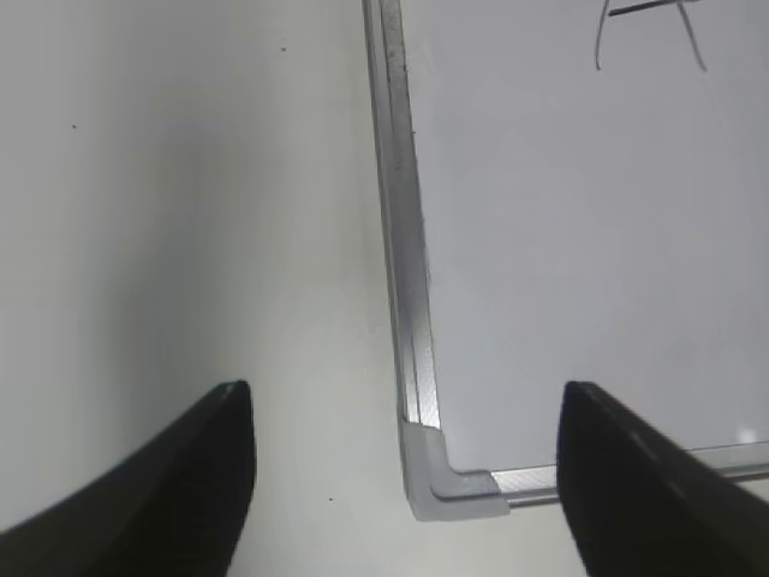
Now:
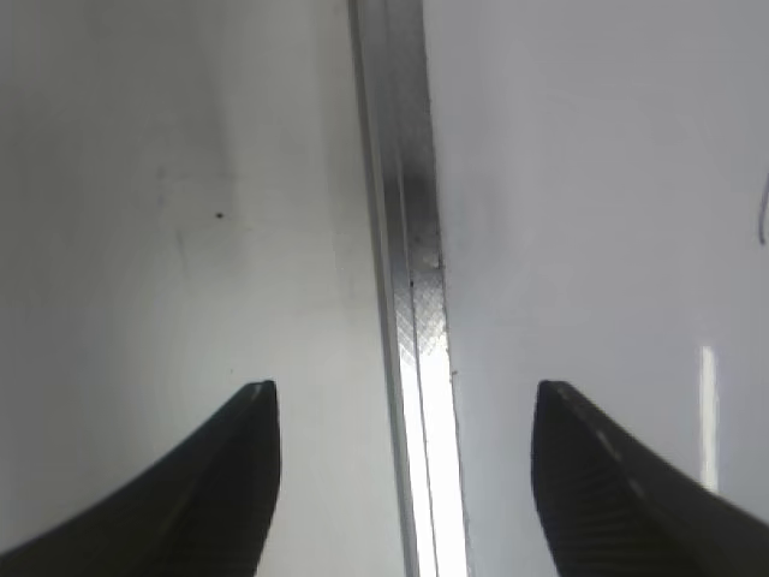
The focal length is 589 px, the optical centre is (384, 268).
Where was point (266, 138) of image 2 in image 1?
out of view
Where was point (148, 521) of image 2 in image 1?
on the gripper
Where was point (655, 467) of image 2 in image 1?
on the gripper
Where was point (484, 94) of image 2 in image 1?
out of view
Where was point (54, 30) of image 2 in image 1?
out of view
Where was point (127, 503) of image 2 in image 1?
on the gripper
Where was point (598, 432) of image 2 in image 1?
on the gripper
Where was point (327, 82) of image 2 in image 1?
out of view
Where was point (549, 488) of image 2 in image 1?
on the gripper
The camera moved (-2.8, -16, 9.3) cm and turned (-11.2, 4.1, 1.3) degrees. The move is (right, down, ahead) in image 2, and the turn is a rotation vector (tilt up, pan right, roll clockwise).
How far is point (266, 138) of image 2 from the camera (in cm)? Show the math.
Match in image 1: out of view, so can't triangulate
Estimated depth ≈ 17.5 cm
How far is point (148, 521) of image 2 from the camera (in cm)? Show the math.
Match in image 1: it moves with the camera, so can't triangulate
Estimated depth ≈ 7.2 cm
